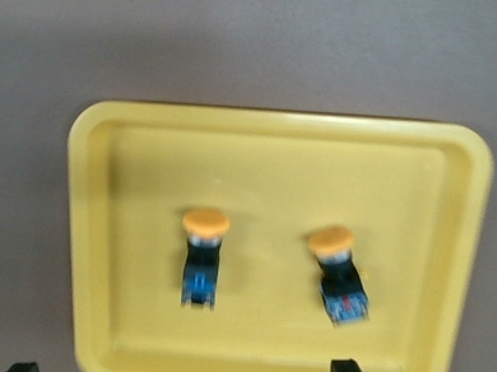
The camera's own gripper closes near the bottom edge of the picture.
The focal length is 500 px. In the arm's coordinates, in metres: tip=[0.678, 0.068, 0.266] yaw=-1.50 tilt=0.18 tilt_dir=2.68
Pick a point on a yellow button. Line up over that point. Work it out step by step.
Yellow button: at (208, 224)
Where the gripper would land: (231, 175)
Gap right in the image ≈ -0.018 m
Gap up in the image ≈ -0.036 m
Image right, in the arm's axes = (cos(yaw), sin(yaw)) = (cos(-1.50), sin(-1.50)) = (0.071, -0.997)
Image up, in the arm's axes = (-sin(yaw), cos(yaw)) = (0.997, 0.071)
Move = gap right · image right + gap up · image up = -0.018 · (0.071, -0.997) + (-0.036) · (0.997, 0.071) = (-0.037, 0.015) m
New position = tip + move = (0.678, 0.068) + (-0.037, 0.015) = (0.641, 0.083) m
Distance to move = √((-0.037)² + 0.015²) = 0.040 m
Lined up already (within 0.02 m)? 0.040 ≥ 0.02, so no
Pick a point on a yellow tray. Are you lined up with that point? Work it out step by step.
Yellow tray: at (407, 184)
Where the gripper would land: (231, 175)
Gap right in the image ≈ 0.147 m
Gap up in the image ≈ -0.006 m
Image right, in the arm's axes = (cos(yaw), sin(yaw)) = (cos(-1.50), sin(-1.50)) = (0.071, -0.997)
Image up, in the arm's axes = (-sin(yaw), cos(yaw)) = (0.997, 0.071)
Move = gap right · image right + gap up · image up = 0.147 · (0.071, -0.997) + (-0.006) · (0.997, 0.071) = (0.004, -0.147) m
New position = tip + move = (0.678, 0.068) + (0.004, -0.147) = (0.682, -0.079) m
Distance to move = √(0.004² + (-0.147)²) = 0.147 m
Lined up (within 0.02 m)? 0.147 ≥ 0.02, so no
